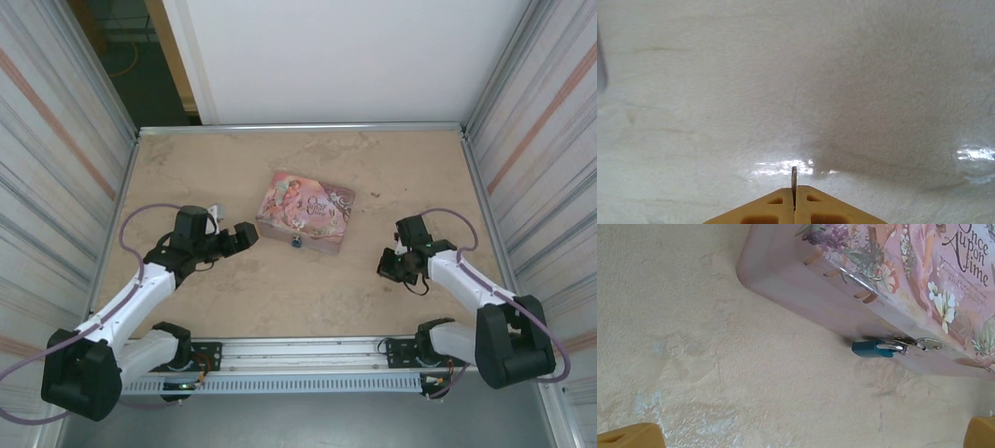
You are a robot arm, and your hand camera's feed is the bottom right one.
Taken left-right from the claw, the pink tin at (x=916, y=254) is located 6.7 cm right.
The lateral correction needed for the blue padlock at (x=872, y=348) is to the right.
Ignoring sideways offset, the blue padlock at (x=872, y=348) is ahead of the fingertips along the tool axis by 13.4 cm.
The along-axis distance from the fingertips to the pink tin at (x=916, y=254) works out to 12.3 cm.
